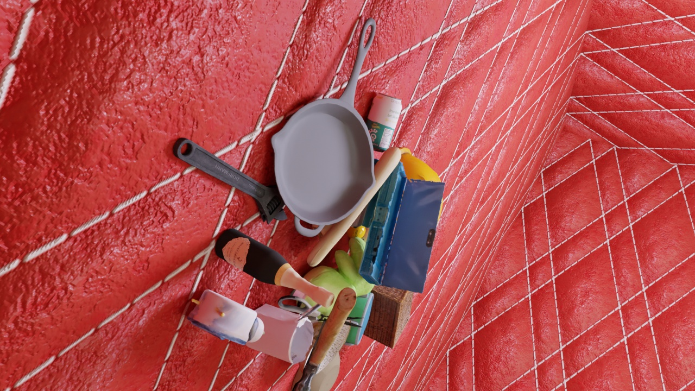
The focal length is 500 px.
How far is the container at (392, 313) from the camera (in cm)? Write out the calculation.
Opposite edges: (394, 288), (383, 344)
Real size ≈ 14.5 cm
Size in the image = √((394 - 383)² + (344 - 288)²) = 57 px
Depth = focal length · real size / size in the image = 500 · 14.5 / 57 = 127.2 cm
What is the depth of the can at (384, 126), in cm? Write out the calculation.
Opposite edges: (393, 97), (375, 150)
Real size ≈ 10.3 cm
Size in the image = √((393 - 375)² + (150 - 97)²) = 56 px
Depth = focal length · real size / size in the image = 500 · 10.3 / 56 = 92.0 cm
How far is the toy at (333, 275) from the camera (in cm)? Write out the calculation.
Opposite edges: (304, 277), (366, 244)
Real size ≈ 13.6 cm
Size in the image = √((366 - 304)² + (277 - 244)²) = 70 px
Depth = focal length · real size / size in the image = 500 · 13.6 / 70 = 97.1 cm
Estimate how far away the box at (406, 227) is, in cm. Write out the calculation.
Opposite edges: (400, 162), (376, 284)
Real size ≈ 23.4 cm
Size in the image = √((400 - 376)² + (284 - 162)²) = 124 px
Depth = focal length · real size / size in the image = 500 · 23.4 / 124 = 94.4 cm
